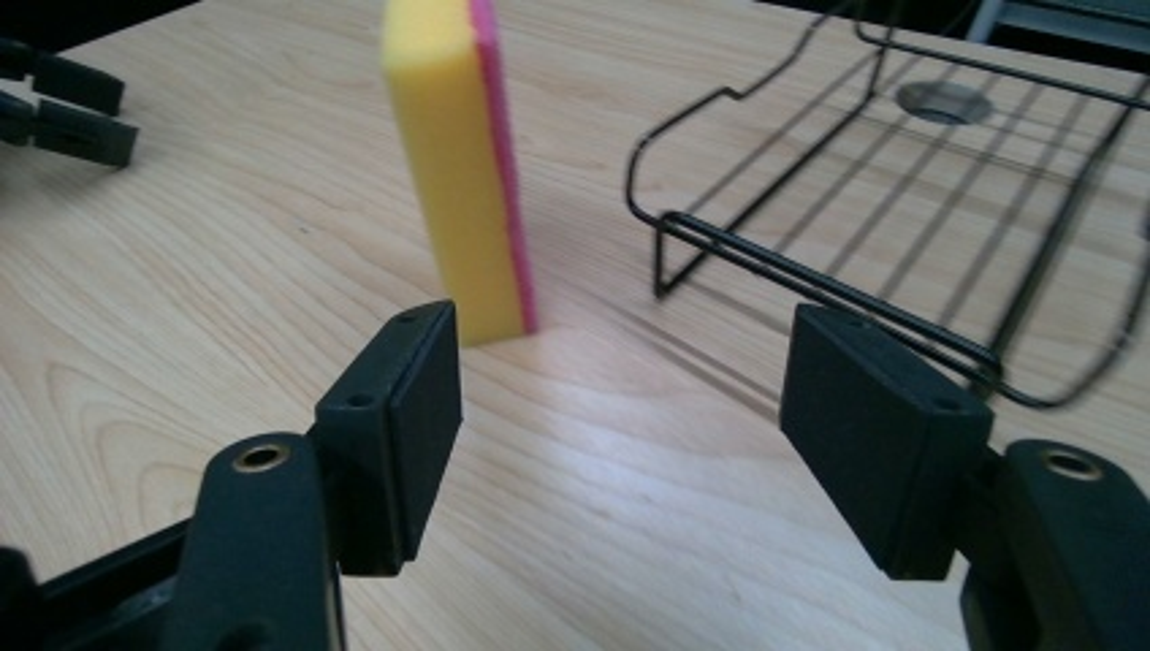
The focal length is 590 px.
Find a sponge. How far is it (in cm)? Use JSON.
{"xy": [440, 39], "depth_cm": 14.3}
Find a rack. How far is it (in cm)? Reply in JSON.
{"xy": [969, 155], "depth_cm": 28.6}
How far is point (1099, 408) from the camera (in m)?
0.19
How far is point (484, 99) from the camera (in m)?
0.15
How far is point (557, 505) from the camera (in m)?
0.18
